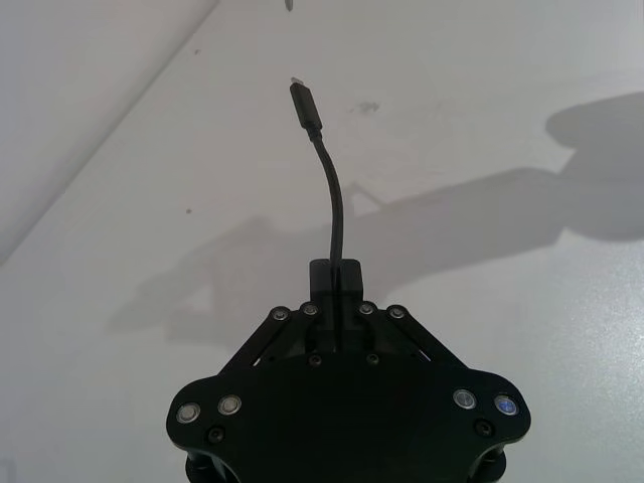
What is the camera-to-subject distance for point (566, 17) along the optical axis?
0.36 m

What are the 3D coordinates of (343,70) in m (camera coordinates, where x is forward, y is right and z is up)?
(0.427, 0.024, 0.186)

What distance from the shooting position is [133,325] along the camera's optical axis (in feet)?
1.04

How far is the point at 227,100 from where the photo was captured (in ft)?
1.55

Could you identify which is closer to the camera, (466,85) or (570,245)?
(570,245)

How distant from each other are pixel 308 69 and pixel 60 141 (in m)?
0.30

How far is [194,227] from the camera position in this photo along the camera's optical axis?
1.179ft

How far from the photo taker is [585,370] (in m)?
0.20

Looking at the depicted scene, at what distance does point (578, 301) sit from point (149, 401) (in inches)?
11.11

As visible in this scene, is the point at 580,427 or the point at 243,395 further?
the point at 580,427

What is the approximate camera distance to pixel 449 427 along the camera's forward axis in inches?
3.84

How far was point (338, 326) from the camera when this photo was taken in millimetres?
152

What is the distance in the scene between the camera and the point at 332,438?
96 mm

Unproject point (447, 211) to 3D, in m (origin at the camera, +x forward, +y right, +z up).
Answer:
(0.283, 0.090, 0.022)

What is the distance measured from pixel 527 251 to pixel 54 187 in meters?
0.49

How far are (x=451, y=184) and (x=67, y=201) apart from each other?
1.368 feet

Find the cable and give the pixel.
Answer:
[332,192]
